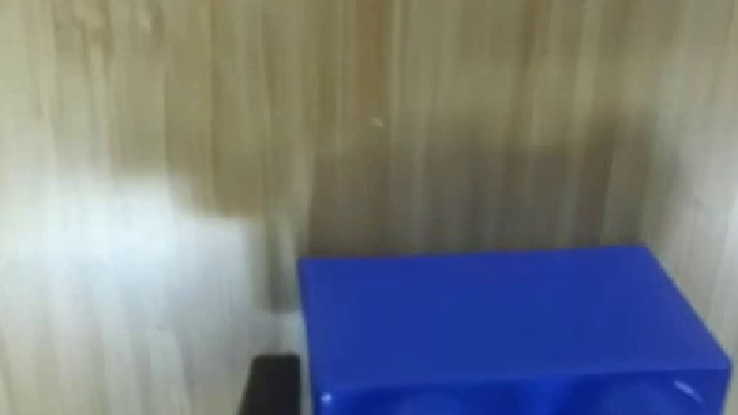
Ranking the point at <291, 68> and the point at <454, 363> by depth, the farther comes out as the point at <291, 68>.
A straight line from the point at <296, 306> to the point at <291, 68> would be 0.044 metres long.
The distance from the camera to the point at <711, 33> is 0.164 metres.
